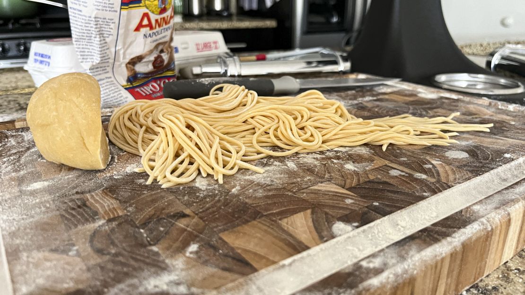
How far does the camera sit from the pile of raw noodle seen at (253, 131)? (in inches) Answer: approximately 24.7 in
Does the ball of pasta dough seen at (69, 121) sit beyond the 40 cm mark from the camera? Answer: yep
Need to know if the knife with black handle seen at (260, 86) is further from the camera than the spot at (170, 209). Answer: yep
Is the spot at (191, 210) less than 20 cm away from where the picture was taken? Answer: nope
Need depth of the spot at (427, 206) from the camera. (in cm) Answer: approximately 47.9 cm
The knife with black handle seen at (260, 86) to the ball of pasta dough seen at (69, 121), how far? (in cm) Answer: approximately 26.8 cm
